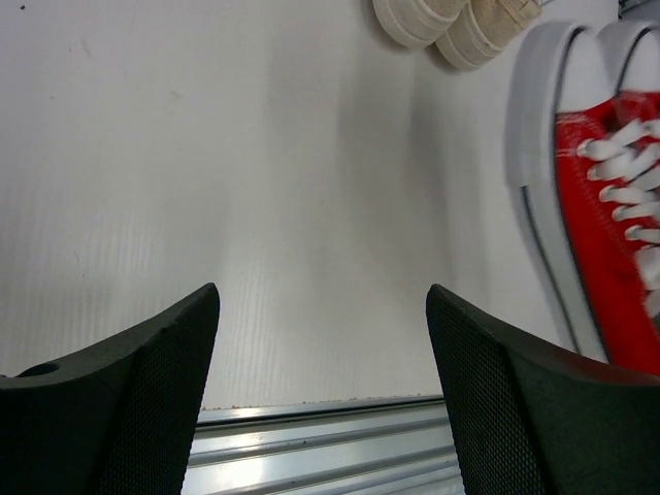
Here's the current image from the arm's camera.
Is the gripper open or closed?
It is open
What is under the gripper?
A white surface with a ridged metal edge is under the gripper.
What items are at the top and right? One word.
Shoes
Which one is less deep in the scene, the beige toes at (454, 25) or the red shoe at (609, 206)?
The red shoe, it seems.
